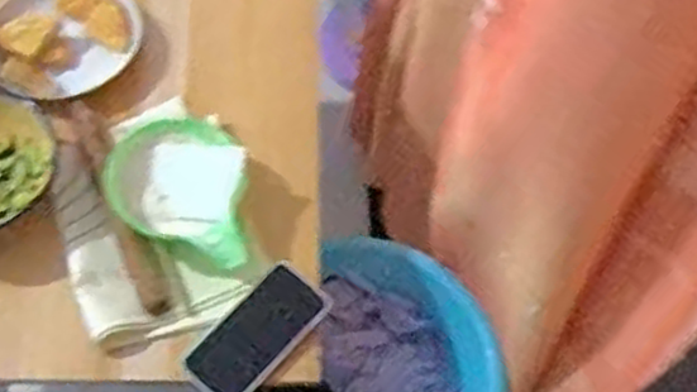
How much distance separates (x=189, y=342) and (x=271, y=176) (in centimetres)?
20.1

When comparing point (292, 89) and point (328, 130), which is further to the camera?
point (328, 130)

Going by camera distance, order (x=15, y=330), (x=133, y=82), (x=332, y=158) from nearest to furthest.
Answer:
(x=15, y=330)
(x=133, y=82)
(x=332, y=158)

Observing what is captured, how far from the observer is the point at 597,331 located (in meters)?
0.835

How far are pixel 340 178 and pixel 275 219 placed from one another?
0.634 m

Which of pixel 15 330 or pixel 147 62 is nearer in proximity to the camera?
pixel 15 330

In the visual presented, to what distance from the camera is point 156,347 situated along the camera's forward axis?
35.14 inches

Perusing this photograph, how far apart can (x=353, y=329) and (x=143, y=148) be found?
342 millimetres

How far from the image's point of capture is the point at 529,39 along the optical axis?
2.070 feet

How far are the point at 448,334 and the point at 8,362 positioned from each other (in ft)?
1.725

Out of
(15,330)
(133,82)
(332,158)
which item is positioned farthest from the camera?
(332,158)

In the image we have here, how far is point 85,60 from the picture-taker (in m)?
1.052

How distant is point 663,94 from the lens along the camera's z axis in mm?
593

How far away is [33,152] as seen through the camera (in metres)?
0.957

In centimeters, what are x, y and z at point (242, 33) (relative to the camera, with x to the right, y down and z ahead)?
(-14.0, -21.3, 117.6)

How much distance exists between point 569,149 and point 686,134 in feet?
0.330

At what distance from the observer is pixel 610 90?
621 millimetres

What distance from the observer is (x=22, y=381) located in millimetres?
874

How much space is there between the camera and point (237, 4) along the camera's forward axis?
1196mm

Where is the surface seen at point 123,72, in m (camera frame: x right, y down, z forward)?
(-0.265, -0.145, 1.045)

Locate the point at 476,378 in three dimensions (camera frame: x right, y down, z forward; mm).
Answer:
(155, 222, 1085)

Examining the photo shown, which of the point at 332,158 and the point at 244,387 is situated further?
the point at 332,158

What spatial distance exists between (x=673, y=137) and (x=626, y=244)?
0.134 meters
